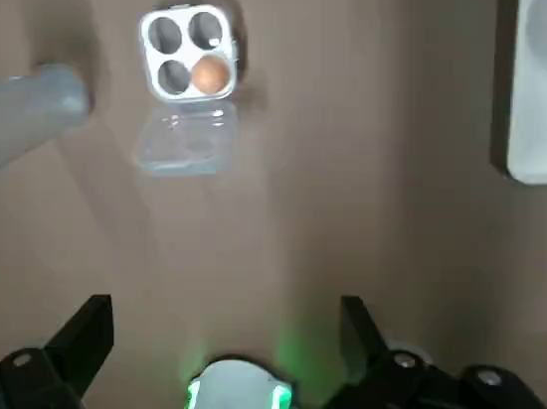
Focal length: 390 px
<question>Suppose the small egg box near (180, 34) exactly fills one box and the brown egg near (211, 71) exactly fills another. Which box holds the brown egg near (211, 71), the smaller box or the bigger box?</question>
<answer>the smaller box</answer>
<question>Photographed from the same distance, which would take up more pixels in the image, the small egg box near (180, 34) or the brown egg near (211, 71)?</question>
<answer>the small egg box</answer>
